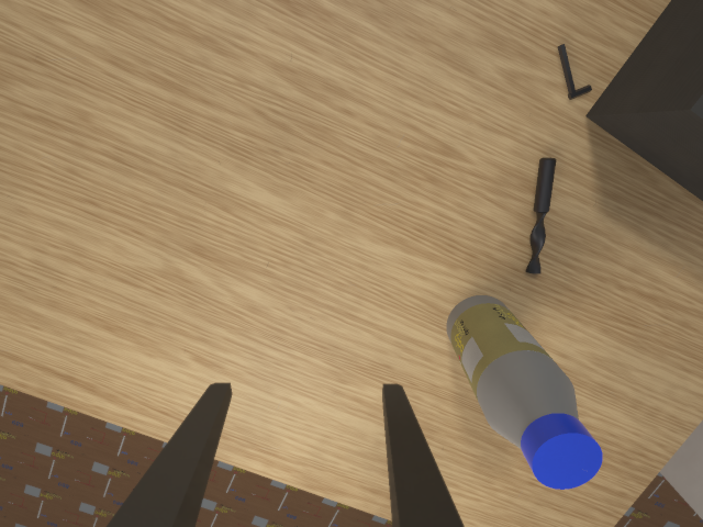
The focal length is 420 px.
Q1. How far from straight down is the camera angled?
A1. 18 deg

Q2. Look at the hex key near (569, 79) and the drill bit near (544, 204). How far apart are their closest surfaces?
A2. 3.5 cm

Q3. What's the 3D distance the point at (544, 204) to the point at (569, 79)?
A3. 7.6 cm

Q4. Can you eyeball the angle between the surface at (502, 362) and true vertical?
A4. 0 deg

